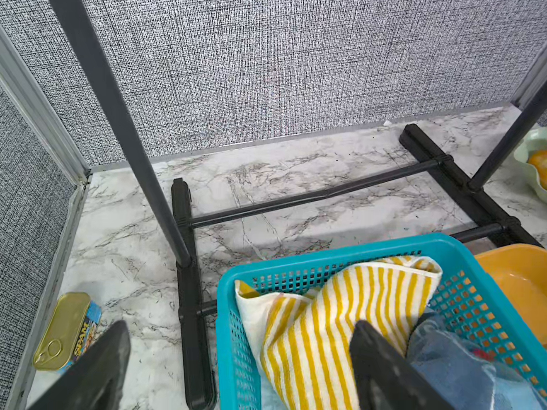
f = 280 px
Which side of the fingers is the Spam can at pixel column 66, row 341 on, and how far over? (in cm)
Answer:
Around 23.2 centimetres to the left.
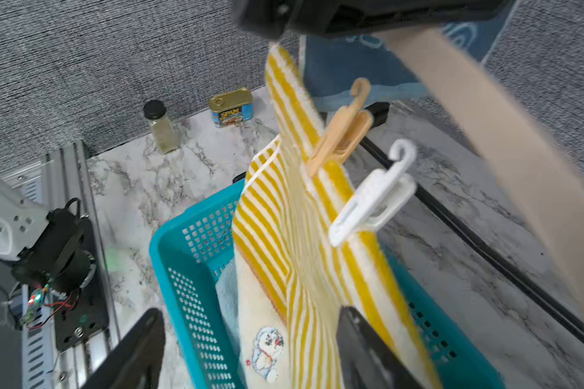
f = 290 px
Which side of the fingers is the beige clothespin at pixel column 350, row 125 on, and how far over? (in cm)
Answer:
Around 6.2 centimetres to the right.
